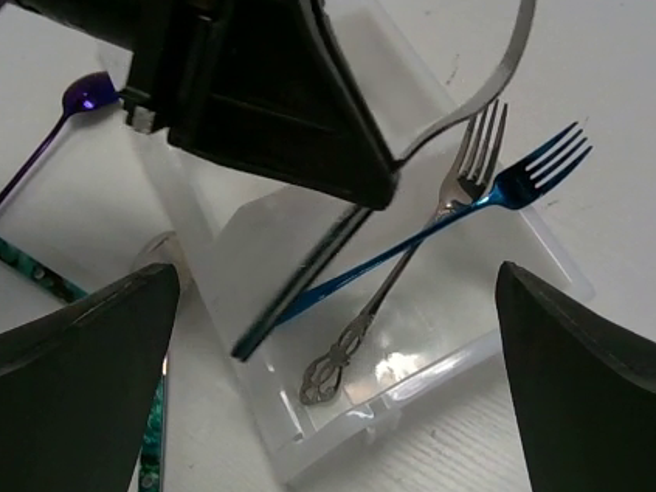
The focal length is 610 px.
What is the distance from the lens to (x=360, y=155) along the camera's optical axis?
22.5 centimetres

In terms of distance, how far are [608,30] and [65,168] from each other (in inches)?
17.10

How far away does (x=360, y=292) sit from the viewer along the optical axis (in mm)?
386

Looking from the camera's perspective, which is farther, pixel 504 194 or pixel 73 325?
pixel 504 194

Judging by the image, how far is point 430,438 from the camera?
1.147ft

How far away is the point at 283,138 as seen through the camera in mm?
223

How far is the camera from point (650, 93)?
1.458ft

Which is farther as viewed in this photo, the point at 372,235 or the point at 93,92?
the point at 93,92

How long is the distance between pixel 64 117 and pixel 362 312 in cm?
26.6

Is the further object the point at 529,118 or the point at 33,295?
the point at 529,118

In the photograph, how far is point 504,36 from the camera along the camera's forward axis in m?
0.475

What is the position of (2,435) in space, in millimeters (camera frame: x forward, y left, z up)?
(82, 42, -24)

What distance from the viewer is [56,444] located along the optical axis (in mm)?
96

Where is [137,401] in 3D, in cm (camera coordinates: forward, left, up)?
(12.9, 3.9, -3.2)

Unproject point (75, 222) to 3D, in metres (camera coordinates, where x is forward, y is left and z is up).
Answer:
(0.422, 0.171, 0.016)

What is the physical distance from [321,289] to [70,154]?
0.216 m

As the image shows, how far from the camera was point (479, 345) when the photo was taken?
0.962ft

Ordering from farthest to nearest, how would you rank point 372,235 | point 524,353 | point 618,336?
point 372,235
point 524,353
point 618,336

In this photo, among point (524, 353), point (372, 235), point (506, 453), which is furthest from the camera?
point (372, 235)

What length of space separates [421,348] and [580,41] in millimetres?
288

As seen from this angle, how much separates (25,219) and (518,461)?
13.91 inches

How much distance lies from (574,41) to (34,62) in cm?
43.2

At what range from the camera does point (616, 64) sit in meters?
0.457
